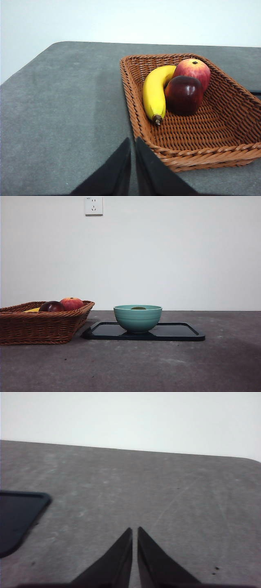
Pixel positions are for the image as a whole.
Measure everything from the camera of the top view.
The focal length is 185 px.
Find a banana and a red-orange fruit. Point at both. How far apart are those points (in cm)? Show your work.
Banana: at (155, 94), depth ~ 32.0 cm
Red-orange fruit: at (192, 69), depth ~ 34.5 cm
Offset in the image plane ~ 8.6 cm
Depth offset = 34.5 - 32.0 = 2.5 cm
Distance = sqrt(offset in the image plane**2 + depth offset**2) = sqrt(8.6**2 + 2.5**2) = 9.0 cm
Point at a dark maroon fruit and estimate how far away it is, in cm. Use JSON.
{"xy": [184, 94], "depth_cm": 30.5}
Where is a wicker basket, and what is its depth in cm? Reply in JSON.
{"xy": [134, 106], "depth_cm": 26.7}
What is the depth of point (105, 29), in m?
0.716
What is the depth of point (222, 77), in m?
0.355
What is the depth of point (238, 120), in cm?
29.8
